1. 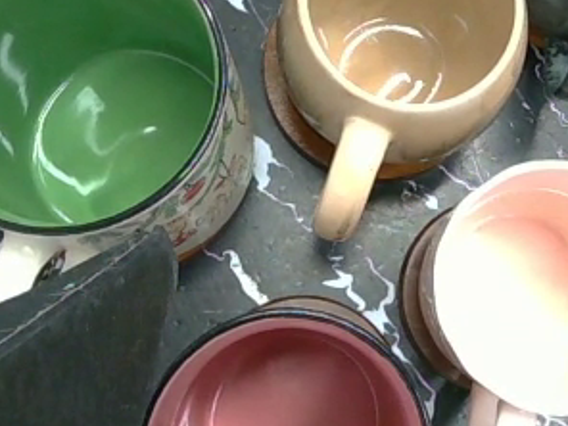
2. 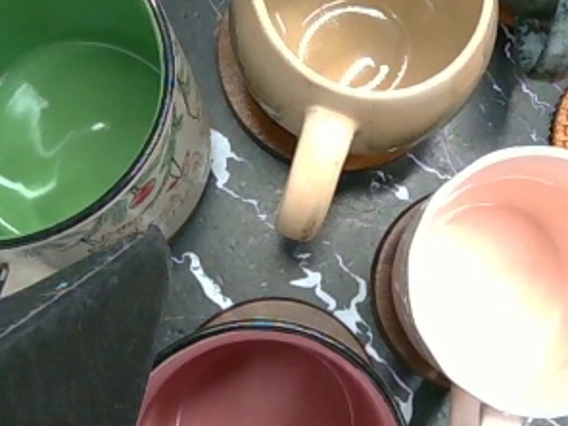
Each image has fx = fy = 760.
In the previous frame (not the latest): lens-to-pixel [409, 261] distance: 34.7 centimetres
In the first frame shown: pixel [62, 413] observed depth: 10.9 centimetres
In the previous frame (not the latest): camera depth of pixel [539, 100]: 36.0 centimetres
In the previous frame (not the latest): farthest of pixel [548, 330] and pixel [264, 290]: Pixel [264, 290]
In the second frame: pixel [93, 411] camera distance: 12.2 centimetres
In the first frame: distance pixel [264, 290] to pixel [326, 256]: 3.3 centimetres
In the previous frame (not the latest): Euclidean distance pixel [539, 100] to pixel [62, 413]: 30.7 centimetres
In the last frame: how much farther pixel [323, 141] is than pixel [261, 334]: 3.7 centimetres
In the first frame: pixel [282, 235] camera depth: 35.7 centimetres
